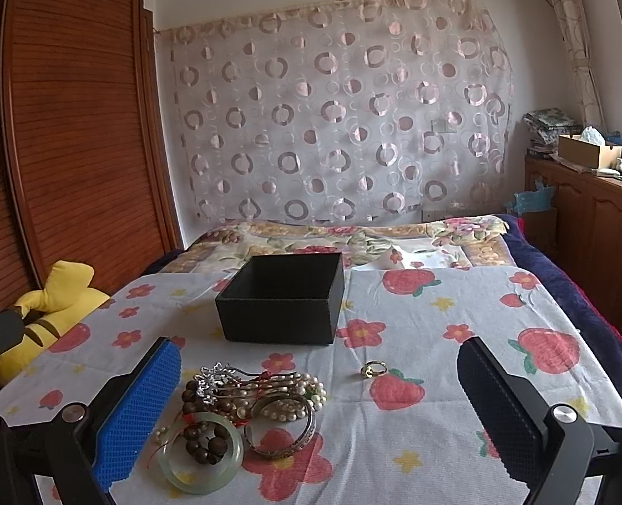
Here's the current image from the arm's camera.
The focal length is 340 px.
Question: What's the distance from my viewpoint to the flat engraved silver cuff at column 285, row 435? I need it in m.
Answer: 0.250

Question: Which one's further back, the spot at column 418, row 229 or the soft white cloth at column 432, row 483?
Answer: spot at column 418, row 229

Question: Which has the lower depth value, the spot at column 488, row 233 or the spot at column 86, row 137?
Answer: spot at column 86, row 137

Question: closest to cam between the spot at column 424, row 342 and the spot at column 454, row 428?
Answer: spot at column 454, row 428

Question: Quick one: depth of the spot at column 555, row 316? I need it in m.
Answer: 0.328

Question: Say how far the spot at column 555, row 316 is from the soft white cloth at column 432, row 483. I need it in m.
Answer: 0.265

